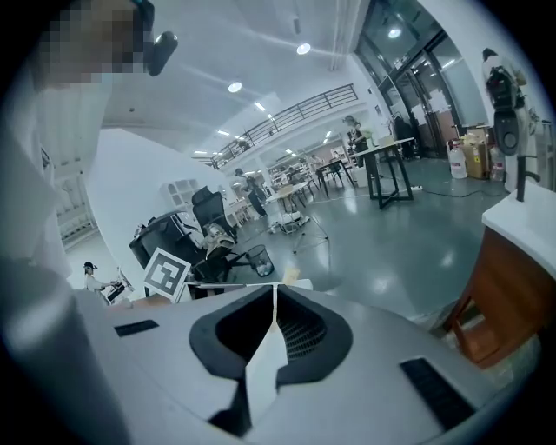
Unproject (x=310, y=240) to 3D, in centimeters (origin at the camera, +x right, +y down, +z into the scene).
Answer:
(48.3, 28.5, 174.5)

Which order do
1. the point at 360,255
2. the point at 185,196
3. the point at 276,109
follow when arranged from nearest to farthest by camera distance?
the point at 360,255 → the point at 185,196 → the point at 276,109

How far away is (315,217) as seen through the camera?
94.38 inches

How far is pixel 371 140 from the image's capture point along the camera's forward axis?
4.172 feet

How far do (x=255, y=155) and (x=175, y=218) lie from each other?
5393 millimetres

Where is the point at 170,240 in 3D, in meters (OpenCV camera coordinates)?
(-1.373, 0.275, 1.448)

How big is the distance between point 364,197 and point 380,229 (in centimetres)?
119.9

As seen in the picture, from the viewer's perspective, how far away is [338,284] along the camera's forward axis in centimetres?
93.2

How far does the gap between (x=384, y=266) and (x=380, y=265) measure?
0.100 ft

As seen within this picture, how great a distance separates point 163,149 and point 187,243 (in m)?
3.29

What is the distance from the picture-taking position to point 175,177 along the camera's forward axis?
9.887ft

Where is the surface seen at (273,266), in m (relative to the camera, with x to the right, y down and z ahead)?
(-0.024, 0.564, 1.523)

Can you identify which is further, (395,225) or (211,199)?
(211,199)

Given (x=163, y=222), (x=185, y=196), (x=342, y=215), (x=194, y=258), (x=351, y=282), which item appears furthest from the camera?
(x=185, y=196)

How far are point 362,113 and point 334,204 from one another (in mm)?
5640

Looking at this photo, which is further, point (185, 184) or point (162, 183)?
point (185, 184)

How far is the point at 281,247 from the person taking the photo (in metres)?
1.94

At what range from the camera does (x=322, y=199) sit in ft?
10.79

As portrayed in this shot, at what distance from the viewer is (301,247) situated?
5.549ft

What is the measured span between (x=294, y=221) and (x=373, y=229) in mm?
1274

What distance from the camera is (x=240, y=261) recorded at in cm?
191.0

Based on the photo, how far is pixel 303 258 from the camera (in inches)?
57.34

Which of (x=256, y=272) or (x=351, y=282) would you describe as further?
(x=256, y=272)
